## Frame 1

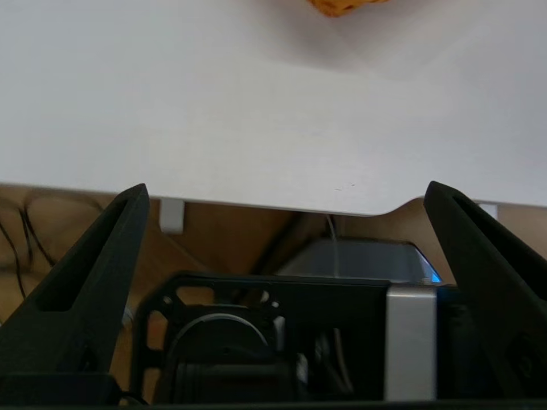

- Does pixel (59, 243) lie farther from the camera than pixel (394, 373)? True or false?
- true
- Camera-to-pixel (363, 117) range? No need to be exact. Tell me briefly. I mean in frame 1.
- It's 364mm away.
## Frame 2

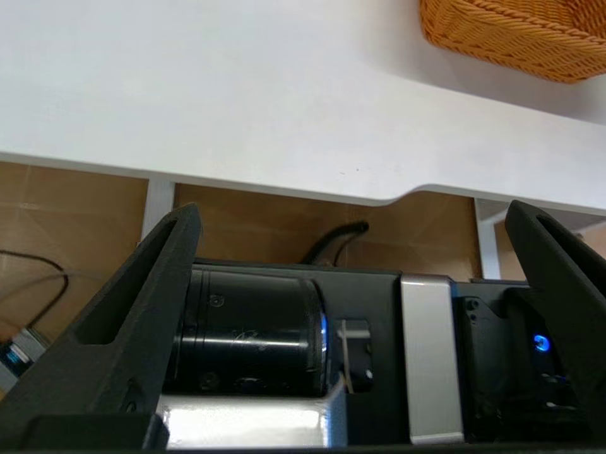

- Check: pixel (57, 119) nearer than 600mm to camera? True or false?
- true
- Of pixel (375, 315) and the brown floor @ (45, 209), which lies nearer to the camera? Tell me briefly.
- That's pixel (375, 315).
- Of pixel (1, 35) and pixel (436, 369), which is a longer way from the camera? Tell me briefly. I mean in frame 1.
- Pixel (436, 369) is the farther one.
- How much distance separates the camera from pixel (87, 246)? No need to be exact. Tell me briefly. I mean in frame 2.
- Its depth is about 940mm.
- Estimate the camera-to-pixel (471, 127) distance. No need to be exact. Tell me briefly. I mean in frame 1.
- The camera is 387mm from pixel (471, 127).
